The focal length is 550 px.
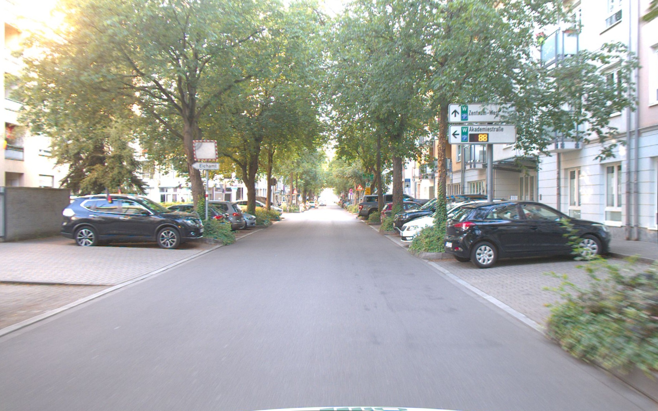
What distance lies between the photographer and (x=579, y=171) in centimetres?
2113

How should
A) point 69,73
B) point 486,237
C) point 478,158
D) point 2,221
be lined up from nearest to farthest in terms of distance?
point 486,237 → point 69,73 → point 2,221 → point 478,158

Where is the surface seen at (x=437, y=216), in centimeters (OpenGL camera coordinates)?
(315, -42, -1684)

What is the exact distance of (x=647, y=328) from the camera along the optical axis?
17.2ft

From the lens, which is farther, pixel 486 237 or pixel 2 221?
pixel 2 221

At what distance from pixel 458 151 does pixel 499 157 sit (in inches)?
411

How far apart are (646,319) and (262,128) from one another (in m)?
25.8

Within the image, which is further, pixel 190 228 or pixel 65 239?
pixel 65 239

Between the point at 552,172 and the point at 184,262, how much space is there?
15.8 metres

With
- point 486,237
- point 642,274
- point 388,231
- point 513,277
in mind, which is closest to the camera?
point 642,274

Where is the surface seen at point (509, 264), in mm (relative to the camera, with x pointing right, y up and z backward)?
(4221, -1442, -13313)

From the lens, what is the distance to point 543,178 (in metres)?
24.2

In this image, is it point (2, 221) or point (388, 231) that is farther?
point (388, 231)

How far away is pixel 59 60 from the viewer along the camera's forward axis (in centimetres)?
1408

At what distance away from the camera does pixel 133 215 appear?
18293 mm

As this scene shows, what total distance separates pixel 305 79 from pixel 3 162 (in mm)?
21229

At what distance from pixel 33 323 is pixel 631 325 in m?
7.07

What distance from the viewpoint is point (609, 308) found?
19.6ft

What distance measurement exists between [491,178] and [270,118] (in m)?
13.6

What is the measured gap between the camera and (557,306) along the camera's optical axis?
21.3ft

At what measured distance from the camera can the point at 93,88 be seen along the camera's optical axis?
16736 millimetres

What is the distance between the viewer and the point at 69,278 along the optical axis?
1129 centimetres

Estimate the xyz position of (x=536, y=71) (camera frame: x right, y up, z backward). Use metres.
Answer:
(5.19, 3.20, -14.20)
